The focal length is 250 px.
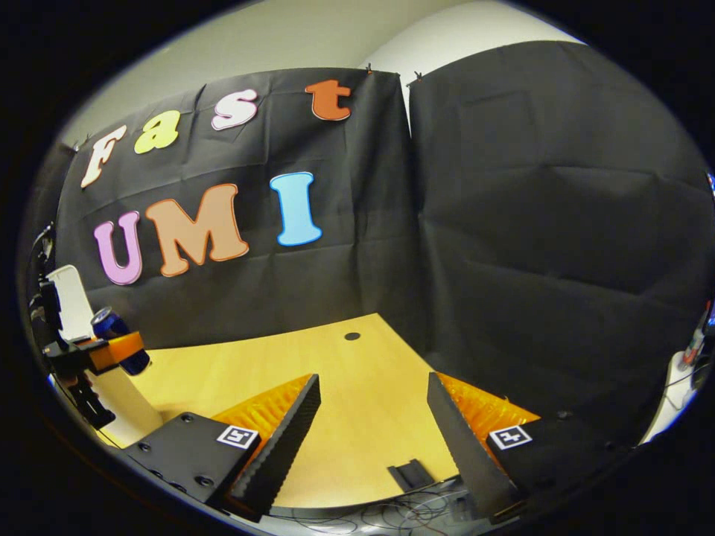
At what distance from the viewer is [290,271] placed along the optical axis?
898 millimetres

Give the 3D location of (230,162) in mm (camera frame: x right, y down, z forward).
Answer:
(-490, -475, 780)

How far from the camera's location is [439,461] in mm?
260

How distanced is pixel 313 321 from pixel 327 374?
14.86 inches

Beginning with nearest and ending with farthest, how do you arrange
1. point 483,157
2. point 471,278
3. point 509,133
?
1. point 509,133
2. point 483,157
3. point 471,278

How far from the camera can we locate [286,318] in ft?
2.99

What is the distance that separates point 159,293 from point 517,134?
1398 millimetres

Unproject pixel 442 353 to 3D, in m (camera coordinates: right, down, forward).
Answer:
(0.404, 0.454, 1.045)

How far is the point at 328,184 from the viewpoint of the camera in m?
0.92

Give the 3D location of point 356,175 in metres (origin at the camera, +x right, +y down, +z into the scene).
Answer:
(-0.007, -0.428, 0.933)

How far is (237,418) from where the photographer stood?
0.271 ft

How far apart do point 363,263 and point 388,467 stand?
81.7 centimetres

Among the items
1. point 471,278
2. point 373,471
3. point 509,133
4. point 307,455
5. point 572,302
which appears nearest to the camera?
point 373,471

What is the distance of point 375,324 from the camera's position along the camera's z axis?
0.89 m

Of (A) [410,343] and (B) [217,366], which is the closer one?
(B) [217,366]

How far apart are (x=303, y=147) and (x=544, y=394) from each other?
4.419ft

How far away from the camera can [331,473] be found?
10.39 inches

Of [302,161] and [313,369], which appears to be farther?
[302,161]

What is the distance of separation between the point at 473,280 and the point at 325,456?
781 mm

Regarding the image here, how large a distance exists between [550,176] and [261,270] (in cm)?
99.9

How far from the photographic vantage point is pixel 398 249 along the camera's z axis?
3.392 feet

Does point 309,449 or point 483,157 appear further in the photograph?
point 483,157

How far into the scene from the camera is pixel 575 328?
1.476ft
